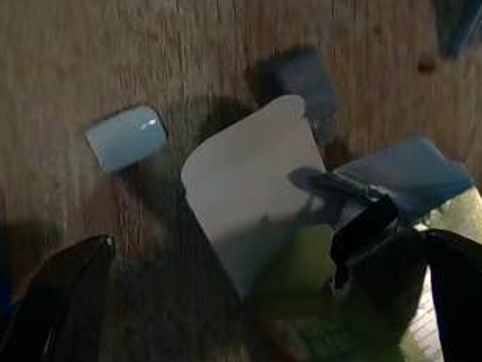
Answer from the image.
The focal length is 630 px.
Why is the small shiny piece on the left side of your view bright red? It isn't red; it's whitish.
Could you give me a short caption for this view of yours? Dark gripper fingers above pale scraps on a shadowy wooden surface.
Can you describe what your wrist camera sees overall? I'm looking at a dimly lit wooden surface with several pale and bluish-grey pieces scattered on it. A larger flat whitish piece with rounded corners lies near the middle, beside something greenish. My dark gripper fingers reach in from the lower left and lower right.
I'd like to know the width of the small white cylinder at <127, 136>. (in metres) 0.011 m
